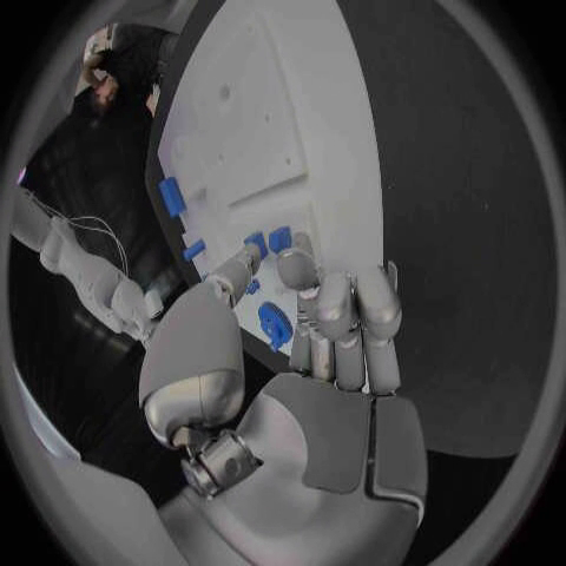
- closer one? point (280, 131) / point (228, 202)
Return JSON.
- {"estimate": "point (280, 131)"}
- Depth reading at point (283, 231) in cm? Return JSON.
- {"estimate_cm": 12.6}
- distance from point (409, 291) to point (413, 322) in cm? Return JSON.
- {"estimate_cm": 2.6}
- At what distance from the camera does point (320, 221) appear in cm? Return JSON.
- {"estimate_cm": 11.8}
- Depth to point (413, 322), please. In cm, please. Return JSON.
- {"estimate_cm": 10.6}
- how far is it point (302, 118) to point (228, 202)
In cm, please. Return JSON.
- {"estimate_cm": 10.7}
- how about point (409, 291), is it farther than 5 cm from the camera
Return JSON.
- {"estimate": true}
- Please give distance of point (320, 221) from point (283, 231). In cm, please. Return JSON.
- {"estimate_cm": 3.0}
